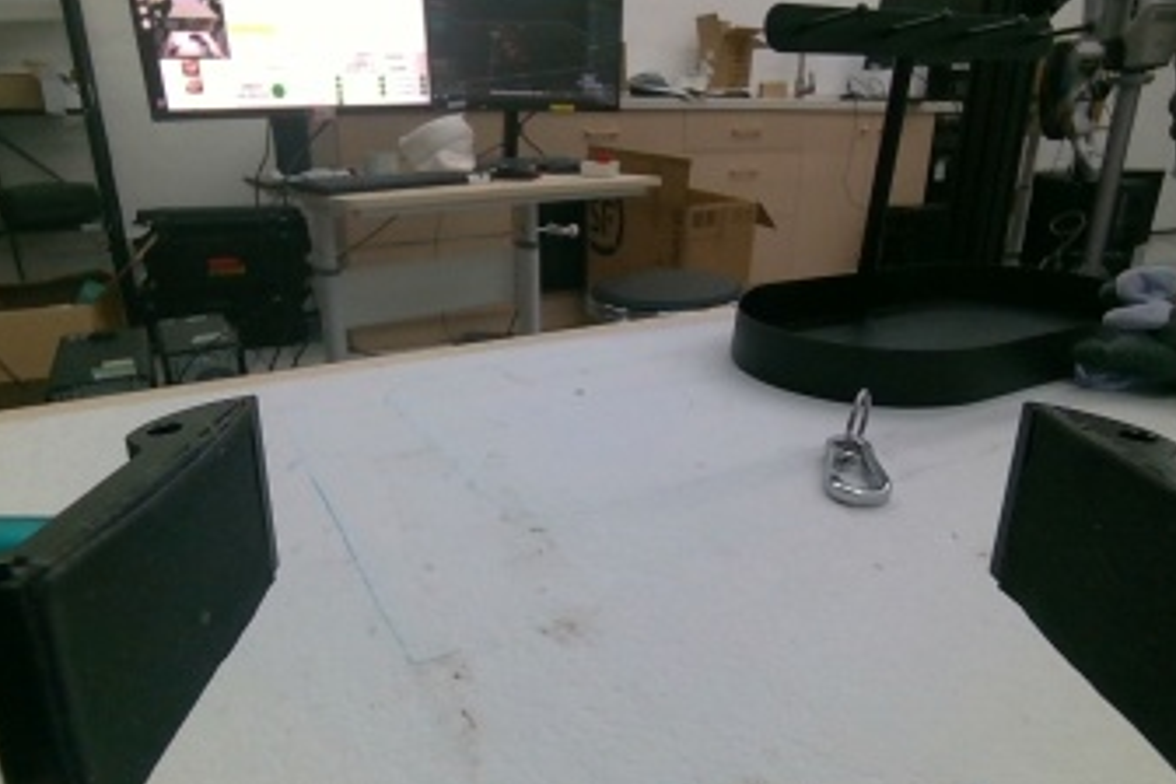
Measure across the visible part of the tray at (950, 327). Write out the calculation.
Real size ~ 18.5 cm
Edges: (736, 336), (1086, 336)
Size in the image = 1086 - 736 = 350 px
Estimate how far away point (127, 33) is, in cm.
250.2
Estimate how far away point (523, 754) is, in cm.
17.4
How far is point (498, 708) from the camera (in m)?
0.188
